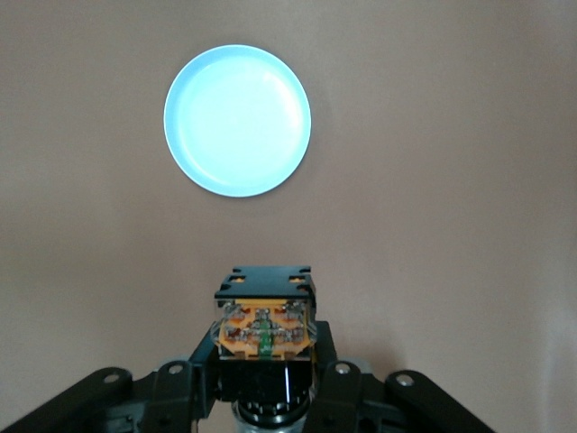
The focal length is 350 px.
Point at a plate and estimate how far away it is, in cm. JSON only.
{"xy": [236, 120], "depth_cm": 45.5}
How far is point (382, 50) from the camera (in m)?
0.444
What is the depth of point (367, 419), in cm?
10.6
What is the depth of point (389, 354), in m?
0.512
